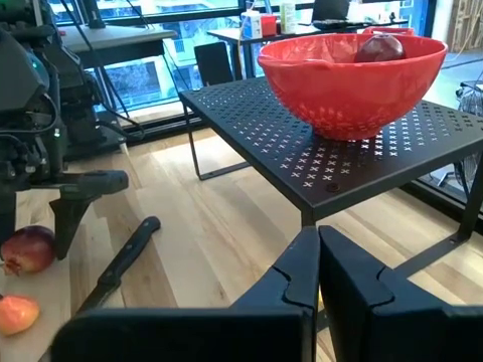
**Question:** which one is more distant the knife located at (109, 282) or the red bowl
**Answer:** The knife is the more distant one.

**Question:** narrower than 290 mm, the red bowl? True or false?
**Answer:** true

